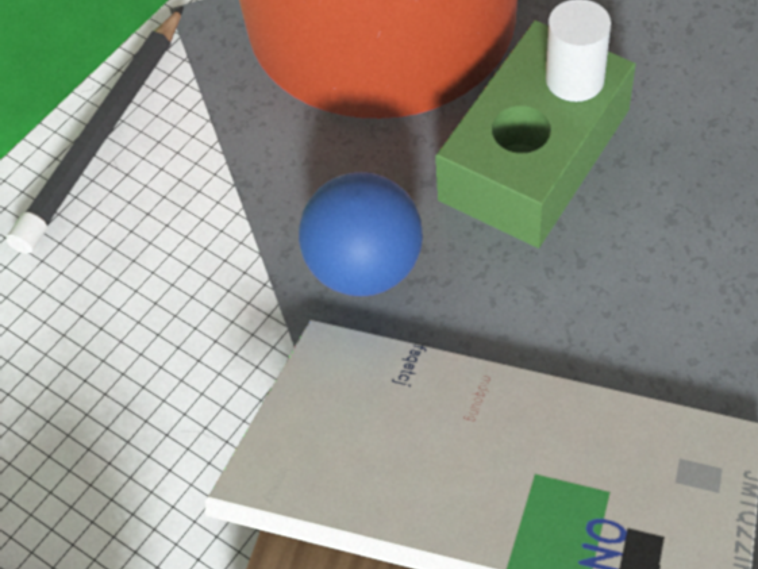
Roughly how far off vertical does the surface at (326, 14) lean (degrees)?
1
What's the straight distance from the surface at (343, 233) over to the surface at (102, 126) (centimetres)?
12.2
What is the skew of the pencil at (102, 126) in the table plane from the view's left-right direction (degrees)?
66
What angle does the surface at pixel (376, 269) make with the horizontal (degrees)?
70
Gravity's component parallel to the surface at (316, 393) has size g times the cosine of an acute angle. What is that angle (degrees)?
66
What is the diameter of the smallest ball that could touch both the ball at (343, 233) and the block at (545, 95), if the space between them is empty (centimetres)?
1.7
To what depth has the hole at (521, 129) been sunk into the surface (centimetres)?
2.3
